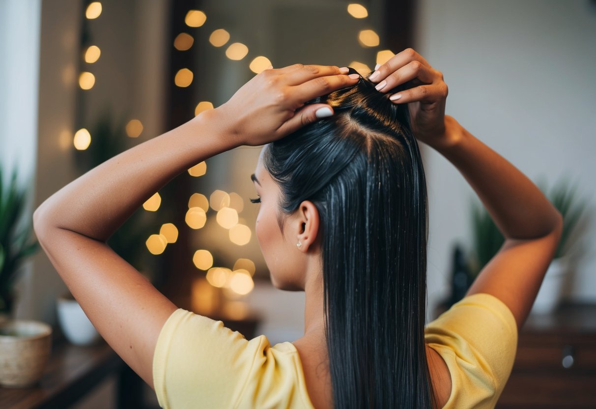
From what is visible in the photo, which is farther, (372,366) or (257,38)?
(257,38)

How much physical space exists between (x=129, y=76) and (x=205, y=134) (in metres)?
2.19

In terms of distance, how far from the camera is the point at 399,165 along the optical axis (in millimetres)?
749

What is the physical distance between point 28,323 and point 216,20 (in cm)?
192

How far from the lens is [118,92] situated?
2592mm

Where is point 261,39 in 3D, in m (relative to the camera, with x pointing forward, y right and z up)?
(2.87, -0.19, 0.87)

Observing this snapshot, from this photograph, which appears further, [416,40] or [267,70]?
[416,40]

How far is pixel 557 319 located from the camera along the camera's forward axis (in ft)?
7.49

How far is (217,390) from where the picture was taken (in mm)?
656

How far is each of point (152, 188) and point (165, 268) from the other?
2.33 m

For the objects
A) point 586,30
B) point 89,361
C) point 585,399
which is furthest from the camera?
point 586,30

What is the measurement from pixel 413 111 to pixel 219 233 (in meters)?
2.17

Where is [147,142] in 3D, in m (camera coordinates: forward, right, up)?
(0.76, -0.21, 0.09)

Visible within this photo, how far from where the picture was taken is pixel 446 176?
108 inches

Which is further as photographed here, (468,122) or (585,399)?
(468,122)

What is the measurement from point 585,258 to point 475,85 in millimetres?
1000

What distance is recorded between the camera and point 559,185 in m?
2.56

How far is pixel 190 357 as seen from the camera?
2.14ft

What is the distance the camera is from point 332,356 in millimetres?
733

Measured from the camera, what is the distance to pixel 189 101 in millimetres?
2939

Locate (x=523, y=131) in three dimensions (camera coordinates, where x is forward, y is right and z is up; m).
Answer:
(2.67, 1.11, 0.36)

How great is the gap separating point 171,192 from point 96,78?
2.36ft

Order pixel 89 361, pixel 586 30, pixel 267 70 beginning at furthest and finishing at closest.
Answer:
pixel 586 30 → pixel 89 361 → pixel 267 70
